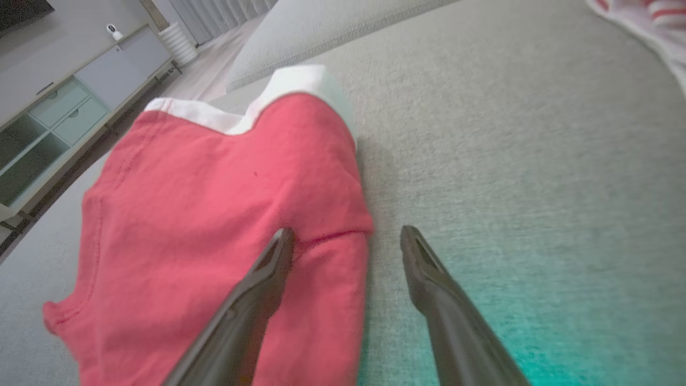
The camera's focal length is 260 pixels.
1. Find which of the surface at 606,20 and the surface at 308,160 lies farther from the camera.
The surface at 606,20.
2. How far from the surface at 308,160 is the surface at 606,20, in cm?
Approximately 19.5 cm.
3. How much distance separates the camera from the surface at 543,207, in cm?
Approximately 9.8 cm.
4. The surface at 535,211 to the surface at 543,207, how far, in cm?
Approximately 0.3 cm.
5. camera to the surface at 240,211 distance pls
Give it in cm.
Approximately 11.1 cm.
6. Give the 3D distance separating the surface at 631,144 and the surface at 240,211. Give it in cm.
Approximately 15.9 cm.
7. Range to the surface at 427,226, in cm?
Approximately 11.1 cm.
